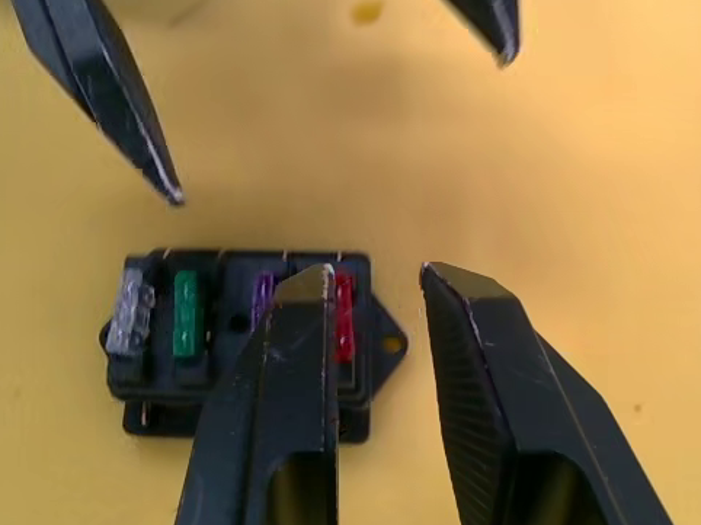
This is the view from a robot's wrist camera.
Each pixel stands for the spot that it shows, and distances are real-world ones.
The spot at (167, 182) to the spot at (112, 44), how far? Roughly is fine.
~3 cm
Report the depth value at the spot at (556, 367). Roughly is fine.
~7 cm
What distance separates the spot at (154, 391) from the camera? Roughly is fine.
~15 cm
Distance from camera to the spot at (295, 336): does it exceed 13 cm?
No
